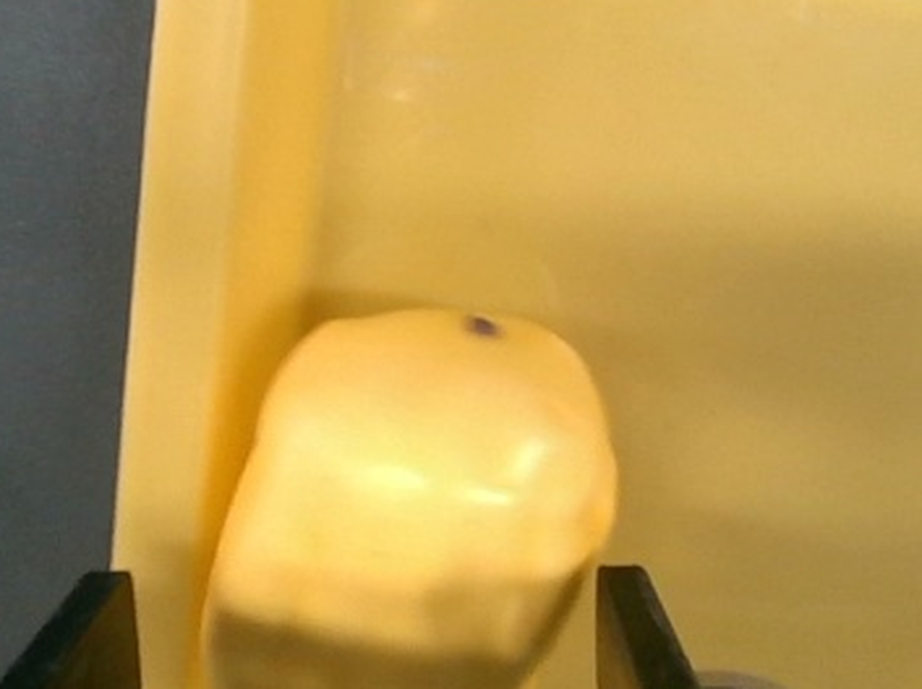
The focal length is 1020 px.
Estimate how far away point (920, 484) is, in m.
0.198
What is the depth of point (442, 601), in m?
0.156
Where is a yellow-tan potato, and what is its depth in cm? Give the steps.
Location: (411, 546)
Edges: (230, 502), (569, 615)
Size in the image = sqrt((569 - 230)^2 + (615 - 502)^2) = 357 px
Actual size ≈ 5.8 cm
Distance from the camera = focal length * actual size / size in the image = 1020 * 5.8 / 357 = 16.6 cm
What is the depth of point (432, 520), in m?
0.154
